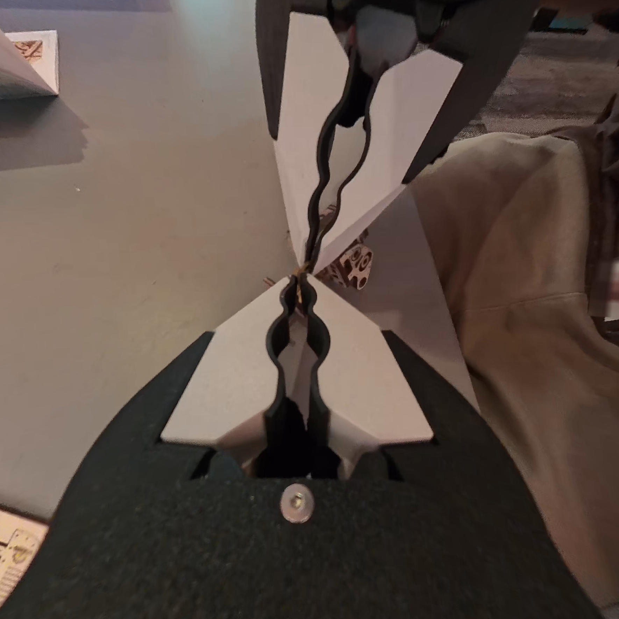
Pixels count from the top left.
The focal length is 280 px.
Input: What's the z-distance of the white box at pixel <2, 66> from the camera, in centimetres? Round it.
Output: 18 centimetres.
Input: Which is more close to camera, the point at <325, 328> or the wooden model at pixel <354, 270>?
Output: The point at <325, 328>.
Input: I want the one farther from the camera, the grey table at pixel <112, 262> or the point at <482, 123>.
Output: The point at <482, 123>.
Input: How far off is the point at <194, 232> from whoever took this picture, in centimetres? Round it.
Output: 21 centimetres.
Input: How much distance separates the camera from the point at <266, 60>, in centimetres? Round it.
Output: 11 centimetres.
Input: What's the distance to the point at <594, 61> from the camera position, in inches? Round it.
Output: 60 inches.
